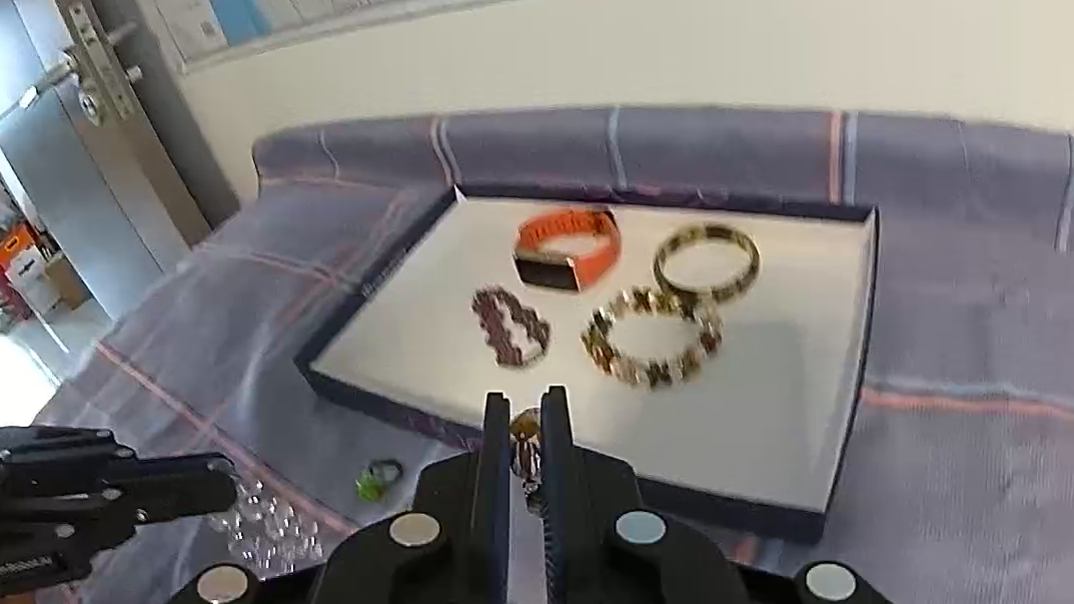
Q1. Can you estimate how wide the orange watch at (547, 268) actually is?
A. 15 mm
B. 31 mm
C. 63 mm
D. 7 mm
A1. C.

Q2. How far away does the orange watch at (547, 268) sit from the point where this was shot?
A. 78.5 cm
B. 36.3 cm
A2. B.

